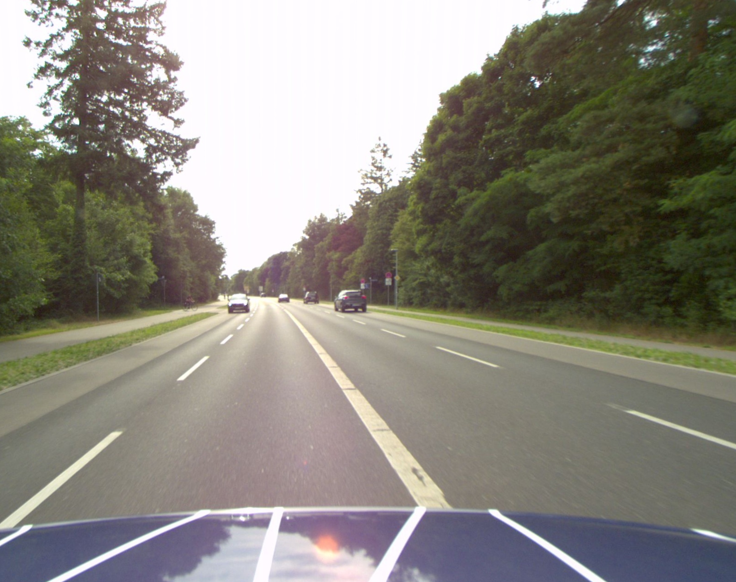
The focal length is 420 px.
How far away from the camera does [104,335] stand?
16.5 m

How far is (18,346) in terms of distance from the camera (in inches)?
493

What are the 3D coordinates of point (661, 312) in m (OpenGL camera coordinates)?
(10.03, -0.80, -17.50)

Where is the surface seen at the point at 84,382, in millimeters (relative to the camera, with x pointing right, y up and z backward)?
(-5863, -1903, -7615)

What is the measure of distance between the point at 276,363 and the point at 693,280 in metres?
14.4

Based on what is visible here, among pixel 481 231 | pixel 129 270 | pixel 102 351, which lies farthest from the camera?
pixel 129 270

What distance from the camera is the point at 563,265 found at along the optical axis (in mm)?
22198

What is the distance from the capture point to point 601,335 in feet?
55.2

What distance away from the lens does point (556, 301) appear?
24.4 metres

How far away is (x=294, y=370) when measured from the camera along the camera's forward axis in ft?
30.1

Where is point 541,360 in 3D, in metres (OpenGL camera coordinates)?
(3.62, -1.53, -10.18)

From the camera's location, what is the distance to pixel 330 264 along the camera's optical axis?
72.5 meters

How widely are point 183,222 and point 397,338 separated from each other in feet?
194

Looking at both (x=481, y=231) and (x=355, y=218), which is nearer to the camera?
(x=481, y=231)

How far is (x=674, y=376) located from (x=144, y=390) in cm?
944

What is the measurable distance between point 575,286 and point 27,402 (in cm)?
2225

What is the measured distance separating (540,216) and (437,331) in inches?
332

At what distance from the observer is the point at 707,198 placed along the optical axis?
13.7 meters

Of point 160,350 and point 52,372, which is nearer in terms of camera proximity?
point 52,372

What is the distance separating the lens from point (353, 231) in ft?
233

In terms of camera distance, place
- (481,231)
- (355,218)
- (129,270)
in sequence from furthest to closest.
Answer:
(355,218) → (129,270) → (481,231)

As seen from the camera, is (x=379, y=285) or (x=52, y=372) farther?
(x=379, y=285)

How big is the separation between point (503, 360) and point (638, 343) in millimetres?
6585
